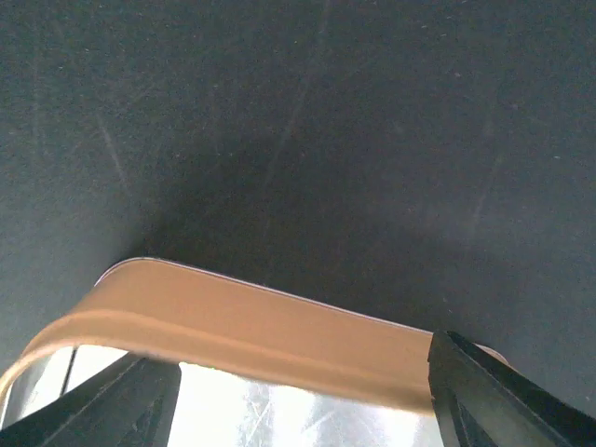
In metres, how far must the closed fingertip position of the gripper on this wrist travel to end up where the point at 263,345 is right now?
0.011

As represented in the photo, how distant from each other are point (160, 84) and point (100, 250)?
0.060 meters

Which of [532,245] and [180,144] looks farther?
[532,245]

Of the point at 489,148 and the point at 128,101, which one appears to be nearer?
the point at 128,101

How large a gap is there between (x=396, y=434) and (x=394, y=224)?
9.4 cm

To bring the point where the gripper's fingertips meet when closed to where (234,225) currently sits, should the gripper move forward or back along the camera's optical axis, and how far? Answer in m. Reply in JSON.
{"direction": "forward", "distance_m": 0.036}

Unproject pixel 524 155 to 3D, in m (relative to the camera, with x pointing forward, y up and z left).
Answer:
(0.146, 0.028, -0.093)

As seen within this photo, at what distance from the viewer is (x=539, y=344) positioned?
0.164 m

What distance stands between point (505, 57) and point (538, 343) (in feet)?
0.408

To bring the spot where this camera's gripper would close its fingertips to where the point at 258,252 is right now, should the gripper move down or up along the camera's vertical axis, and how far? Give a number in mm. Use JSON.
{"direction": "up", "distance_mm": 23}

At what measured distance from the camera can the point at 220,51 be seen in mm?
120

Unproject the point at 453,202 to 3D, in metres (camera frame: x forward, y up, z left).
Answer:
(0.144, 0.009, -0.063)

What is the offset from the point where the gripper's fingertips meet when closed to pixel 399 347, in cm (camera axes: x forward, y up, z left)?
(2.9, -0.9, -3.4)

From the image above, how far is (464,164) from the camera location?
142 millimetres

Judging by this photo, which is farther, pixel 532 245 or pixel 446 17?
pixel 532 245

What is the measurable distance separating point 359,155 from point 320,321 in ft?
0.201

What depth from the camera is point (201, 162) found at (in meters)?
0.125

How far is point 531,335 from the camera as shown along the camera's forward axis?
16.2 cm

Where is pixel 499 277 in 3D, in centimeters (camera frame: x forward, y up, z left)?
(15.4, -2.2, -8.7)

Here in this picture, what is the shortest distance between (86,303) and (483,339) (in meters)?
0.154

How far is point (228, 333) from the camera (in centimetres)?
9.5

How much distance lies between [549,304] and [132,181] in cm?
18.0

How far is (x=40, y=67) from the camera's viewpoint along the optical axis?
112 millimetres

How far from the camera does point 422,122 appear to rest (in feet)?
0.446

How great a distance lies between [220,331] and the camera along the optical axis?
0.313ft
